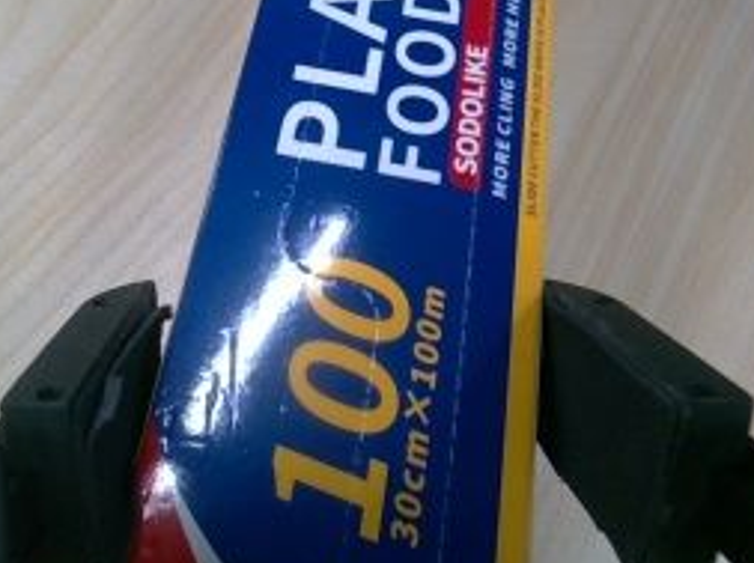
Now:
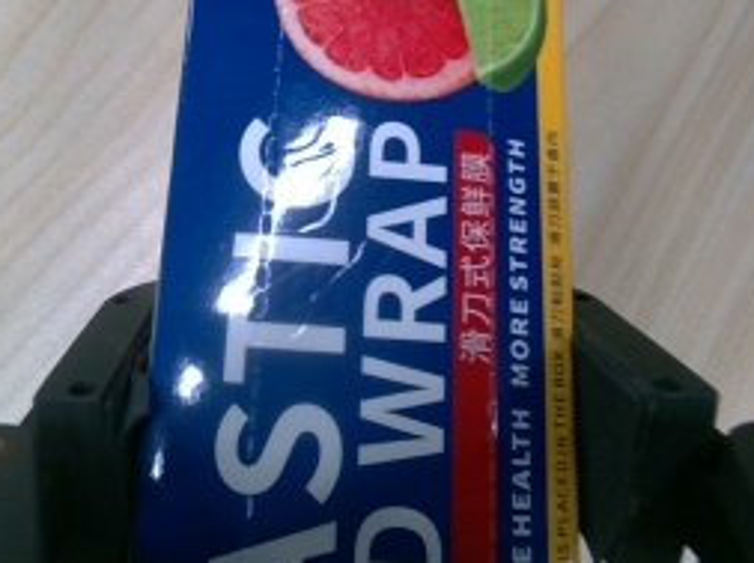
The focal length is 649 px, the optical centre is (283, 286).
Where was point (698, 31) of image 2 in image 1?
[627, 31]
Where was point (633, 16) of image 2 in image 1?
[570, 22]
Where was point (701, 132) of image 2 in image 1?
[639, 111]
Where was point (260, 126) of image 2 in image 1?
hidden
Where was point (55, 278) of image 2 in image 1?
[91, 249]
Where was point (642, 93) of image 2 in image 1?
[584, 82]
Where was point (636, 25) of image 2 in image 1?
[573, 29]
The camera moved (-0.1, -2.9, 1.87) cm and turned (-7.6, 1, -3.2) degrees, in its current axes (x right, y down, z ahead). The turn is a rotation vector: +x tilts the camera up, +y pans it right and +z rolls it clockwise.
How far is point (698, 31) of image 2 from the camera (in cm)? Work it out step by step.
Same point in image 1: (627, 31)
Lens distortion: small
Corrected for the turn = (627, 31) rotated by (7.6, -1, 3.2) degrees = (650, -50)
Parallax in y = -50 - 31 = -81 px
Pixels from centre = -50 - 286 = -336 px
Depth = (focal length * move down - pixels from centre * move ahead) / parallax = (649 * (-2.9) - (-336) * 1.87) / (-81) = (-1882.1 - (-628.32)) / (-81) = -1253.78 / (-81) = 15.5 cm
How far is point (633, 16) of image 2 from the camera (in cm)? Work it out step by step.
Same point in image 1: (570, 22)
Lens distortion: small
Corrected for the turn = (570, 22) rotated by (7.6, -1, 3.2) degrees = (592, -64)
Parallax in y = -64 - 16 = -80 px
Pixels from centre = -64 - 286 = -350 px
Depth = (focal length * move down - pixels from centre * move ahead) / parallax = (649 * (-2.9) - (-350) * 1.87) / (-80) = (-1882.1 - (-654.5)) / (-80) = -1227.6 / (-80) = 15.3 cm
